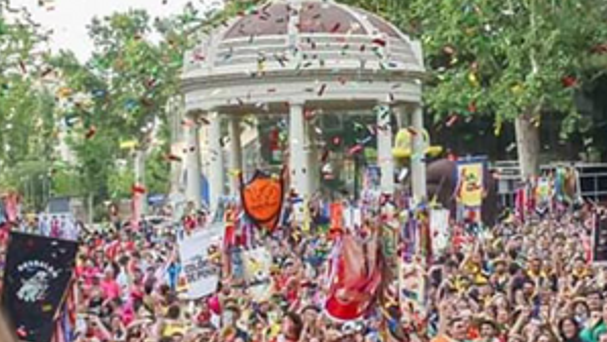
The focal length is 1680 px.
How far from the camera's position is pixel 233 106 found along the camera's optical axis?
55.7 m

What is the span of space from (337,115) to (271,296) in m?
45.4

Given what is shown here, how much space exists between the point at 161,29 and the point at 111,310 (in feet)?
185

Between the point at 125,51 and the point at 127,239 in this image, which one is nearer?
the point at 127,239

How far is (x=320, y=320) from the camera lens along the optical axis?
17373 mm

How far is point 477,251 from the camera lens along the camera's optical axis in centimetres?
2848

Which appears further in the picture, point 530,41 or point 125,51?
point 125,51

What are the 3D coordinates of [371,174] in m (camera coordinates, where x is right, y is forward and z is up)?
(2.55, 62.65, -0.11)

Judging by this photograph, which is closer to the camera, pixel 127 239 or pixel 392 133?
pixel 127 239

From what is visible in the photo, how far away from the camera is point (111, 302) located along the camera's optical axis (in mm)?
22180

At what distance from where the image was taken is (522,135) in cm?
5806

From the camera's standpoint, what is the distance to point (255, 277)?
21239mm

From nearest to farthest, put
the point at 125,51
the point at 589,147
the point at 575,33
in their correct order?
the point at 575,33 < the point at 589,147 < the point at 125,51

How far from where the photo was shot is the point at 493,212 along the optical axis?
131 ft

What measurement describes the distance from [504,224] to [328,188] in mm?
31088

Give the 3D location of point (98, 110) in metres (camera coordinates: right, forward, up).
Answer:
(-9.70, 80.48, 2.84)

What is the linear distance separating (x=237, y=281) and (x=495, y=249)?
29.0 ft

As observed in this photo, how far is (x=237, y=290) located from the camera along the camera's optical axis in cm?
2195

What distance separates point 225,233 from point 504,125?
43035 millimetres

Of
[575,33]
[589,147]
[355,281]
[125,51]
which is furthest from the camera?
[125,51]

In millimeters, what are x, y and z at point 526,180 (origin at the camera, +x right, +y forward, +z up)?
(7509, 56320, -304)

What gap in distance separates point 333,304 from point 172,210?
153 ft

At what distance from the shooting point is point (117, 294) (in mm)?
24205
